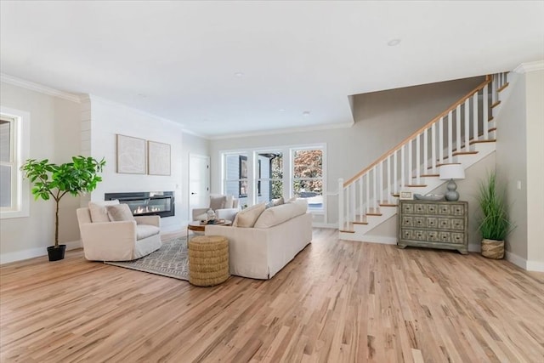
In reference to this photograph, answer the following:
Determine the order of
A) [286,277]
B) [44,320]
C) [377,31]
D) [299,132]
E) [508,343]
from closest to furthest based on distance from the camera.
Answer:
[508,343]
[44,320]
[377,31]
[286,277]
[299,132]

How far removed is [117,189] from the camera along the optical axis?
4801 mm

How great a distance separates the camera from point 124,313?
85.9 inches

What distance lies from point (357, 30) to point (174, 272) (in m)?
3.44

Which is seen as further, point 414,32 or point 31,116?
point 31,116

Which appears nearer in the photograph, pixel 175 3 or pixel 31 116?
pixel 175 3

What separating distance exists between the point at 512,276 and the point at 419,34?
3.00 metres

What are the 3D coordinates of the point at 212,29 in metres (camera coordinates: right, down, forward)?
(-0.60, -1.52, 2.50)

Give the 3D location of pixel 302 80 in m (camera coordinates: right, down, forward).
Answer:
(0.45, -1.51, 3.74)

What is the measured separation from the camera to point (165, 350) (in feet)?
5.52

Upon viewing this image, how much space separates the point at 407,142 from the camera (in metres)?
4.63

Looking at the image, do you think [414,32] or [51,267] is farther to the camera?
[51,267]

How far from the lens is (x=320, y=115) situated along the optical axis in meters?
5.58

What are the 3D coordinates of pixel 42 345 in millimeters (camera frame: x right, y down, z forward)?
(-1602, 1143, 1749)

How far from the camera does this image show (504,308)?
7.29 feet

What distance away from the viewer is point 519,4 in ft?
7.08

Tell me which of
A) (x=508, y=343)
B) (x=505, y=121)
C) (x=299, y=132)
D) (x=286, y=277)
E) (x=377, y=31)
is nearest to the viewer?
(x=508, y=343)

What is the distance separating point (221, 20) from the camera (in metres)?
2.37

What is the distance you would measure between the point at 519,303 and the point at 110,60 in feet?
16.8

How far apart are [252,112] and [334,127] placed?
2340 millimetres

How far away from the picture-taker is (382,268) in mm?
3311

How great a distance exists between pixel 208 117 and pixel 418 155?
14.2ft

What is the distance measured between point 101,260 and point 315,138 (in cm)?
526
